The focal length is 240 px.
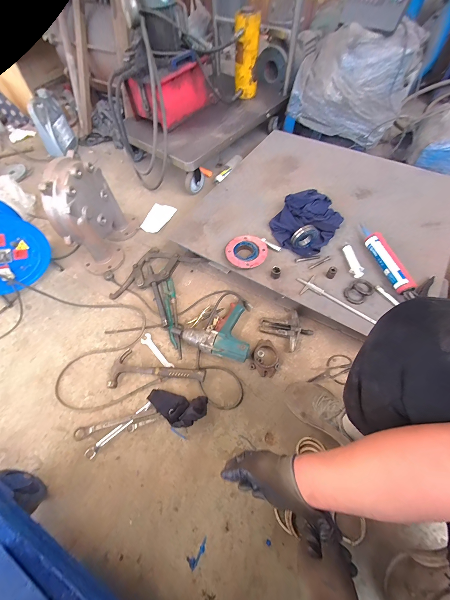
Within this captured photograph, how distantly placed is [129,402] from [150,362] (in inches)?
5.47

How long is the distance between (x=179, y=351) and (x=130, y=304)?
0.298 metres

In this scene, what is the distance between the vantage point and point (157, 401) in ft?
2.381

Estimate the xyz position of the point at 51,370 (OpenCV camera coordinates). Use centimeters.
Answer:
(-60.2, 24.5, 82.1)

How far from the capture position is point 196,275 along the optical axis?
102.1 cm

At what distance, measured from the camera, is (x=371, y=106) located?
45.92 inches

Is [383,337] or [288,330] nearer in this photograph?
[383,337]

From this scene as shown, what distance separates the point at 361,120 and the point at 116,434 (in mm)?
1743

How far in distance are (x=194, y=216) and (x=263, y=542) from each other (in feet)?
3.557

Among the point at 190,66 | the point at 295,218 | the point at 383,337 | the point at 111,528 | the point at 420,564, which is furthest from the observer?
the point at 190,66

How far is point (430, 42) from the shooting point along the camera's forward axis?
124.0 centimetres

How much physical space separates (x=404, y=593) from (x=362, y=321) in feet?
2.061

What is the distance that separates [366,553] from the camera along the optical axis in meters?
0.600

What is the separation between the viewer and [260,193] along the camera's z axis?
1.119m

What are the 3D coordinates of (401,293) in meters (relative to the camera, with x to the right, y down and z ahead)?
(0.589, -0.019, 0.796)

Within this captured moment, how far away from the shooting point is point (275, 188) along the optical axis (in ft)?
3.693

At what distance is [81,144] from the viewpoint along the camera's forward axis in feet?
5.186

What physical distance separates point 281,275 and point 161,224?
65.2 centimetres

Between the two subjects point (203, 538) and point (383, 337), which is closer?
point (383, 337)

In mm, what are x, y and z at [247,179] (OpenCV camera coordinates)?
(111, -585, 1177)

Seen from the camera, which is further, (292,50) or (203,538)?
(292,50)

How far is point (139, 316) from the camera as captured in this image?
0.925 m

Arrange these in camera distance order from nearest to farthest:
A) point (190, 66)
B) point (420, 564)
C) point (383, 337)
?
point (383, 337)
point (420, 564)
point (190, 66)
